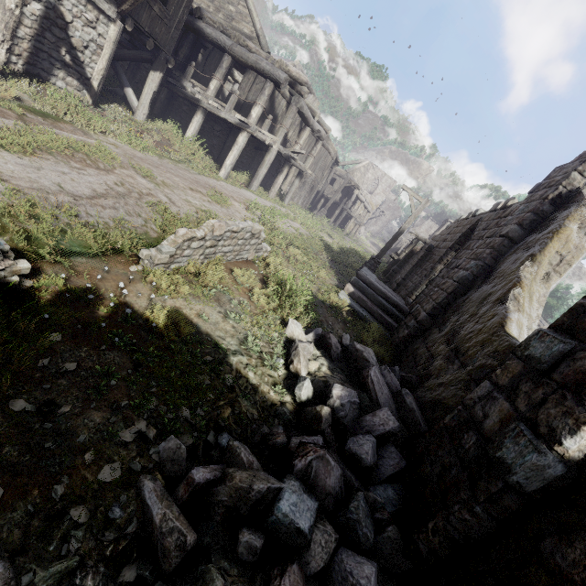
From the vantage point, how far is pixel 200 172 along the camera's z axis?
35.0 feet

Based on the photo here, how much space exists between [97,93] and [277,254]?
8086 mm

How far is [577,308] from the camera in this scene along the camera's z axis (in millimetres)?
3123

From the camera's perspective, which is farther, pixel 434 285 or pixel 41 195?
pixel 434 285

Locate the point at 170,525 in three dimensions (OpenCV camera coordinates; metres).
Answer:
(-0.89, 1.70, 2.14)

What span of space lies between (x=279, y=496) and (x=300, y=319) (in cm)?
372

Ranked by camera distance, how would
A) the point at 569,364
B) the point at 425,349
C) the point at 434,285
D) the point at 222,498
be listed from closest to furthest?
the point at 222,498 → the point at 569,364 → the point at 425,349 → the point at 434,285

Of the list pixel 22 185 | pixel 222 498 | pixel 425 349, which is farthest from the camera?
pixel 425 349

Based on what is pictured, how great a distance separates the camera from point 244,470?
2.71 meters

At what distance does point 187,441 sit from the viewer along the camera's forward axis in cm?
290

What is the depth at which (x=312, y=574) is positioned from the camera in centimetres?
225

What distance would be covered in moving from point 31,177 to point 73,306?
99.1 inches

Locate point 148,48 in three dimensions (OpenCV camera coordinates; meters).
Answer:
(-5.03, -8.54, 10.21)

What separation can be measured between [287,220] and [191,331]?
1099cm

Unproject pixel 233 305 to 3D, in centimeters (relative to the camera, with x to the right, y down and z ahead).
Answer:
(-107, 22, 532)

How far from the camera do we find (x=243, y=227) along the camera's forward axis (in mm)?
5930

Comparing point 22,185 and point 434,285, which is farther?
point 434,285

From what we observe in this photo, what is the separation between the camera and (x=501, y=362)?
4.18 metres

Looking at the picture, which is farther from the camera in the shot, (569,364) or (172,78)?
(172,78)

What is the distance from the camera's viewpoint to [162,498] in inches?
92.0

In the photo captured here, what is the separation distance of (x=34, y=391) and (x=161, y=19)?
42.4ft

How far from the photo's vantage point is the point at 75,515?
81.4 inches

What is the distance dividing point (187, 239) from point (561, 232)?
6.97 meters
